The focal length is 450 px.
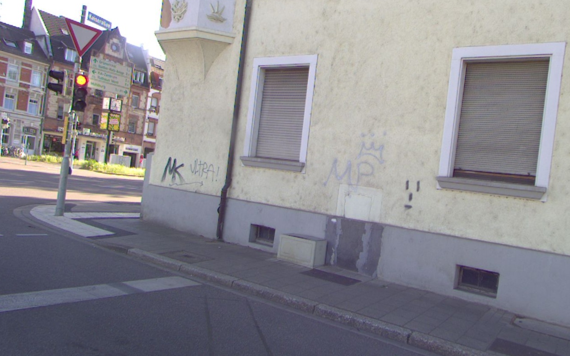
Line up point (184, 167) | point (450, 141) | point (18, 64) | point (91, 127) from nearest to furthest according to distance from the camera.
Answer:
1. point (450, 141)
2. point (184, 167)
3. point (18, 64)
4. point (91, 127)

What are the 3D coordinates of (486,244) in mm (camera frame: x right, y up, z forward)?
(2860, -905, 6092)

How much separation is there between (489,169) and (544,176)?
771 mm

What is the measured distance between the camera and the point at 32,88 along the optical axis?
56.7 metres

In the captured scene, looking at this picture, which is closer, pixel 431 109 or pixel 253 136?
pixel 431 109

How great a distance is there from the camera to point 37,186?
17.8 meters

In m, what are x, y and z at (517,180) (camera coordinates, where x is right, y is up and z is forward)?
(3.34, -0.03, 6.12)

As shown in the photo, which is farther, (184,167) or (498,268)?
(184,167)

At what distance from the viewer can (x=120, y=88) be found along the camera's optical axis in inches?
451

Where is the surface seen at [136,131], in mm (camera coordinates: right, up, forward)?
(-21400, 6545, 68089)

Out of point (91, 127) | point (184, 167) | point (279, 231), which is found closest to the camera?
point (279, 231)

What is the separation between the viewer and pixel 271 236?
873 cm

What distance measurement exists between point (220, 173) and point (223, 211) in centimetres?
86

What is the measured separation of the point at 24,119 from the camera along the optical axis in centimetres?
5631

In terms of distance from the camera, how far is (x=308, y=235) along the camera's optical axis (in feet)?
26.0

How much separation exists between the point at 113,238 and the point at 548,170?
24.5ft

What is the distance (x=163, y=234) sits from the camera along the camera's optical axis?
31.0ft

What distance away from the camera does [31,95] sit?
186 feet

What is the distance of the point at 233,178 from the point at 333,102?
263 centimetres

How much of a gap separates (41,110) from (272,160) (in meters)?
57.4

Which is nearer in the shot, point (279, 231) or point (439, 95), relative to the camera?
point (439, 95)

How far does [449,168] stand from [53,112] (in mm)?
61171

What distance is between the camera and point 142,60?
71381 millimetres
